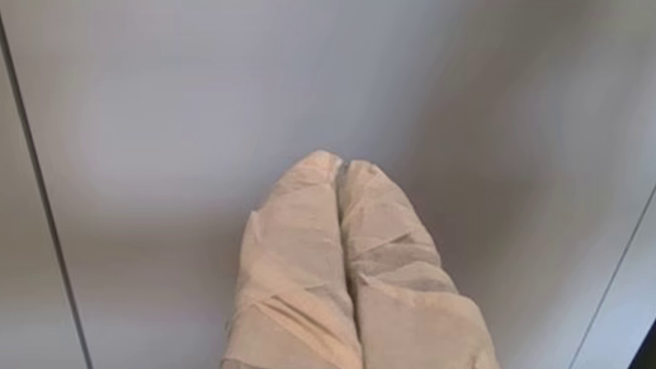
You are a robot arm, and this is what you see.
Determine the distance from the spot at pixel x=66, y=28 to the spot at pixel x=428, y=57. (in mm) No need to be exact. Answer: 220
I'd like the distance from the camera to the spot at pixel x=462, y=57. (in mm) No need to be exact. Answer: 540
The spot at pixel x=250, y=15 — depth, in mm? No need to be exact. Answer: 484
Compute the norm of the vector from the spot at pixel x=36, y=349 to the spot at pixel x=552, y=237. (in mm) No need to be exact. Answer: 430
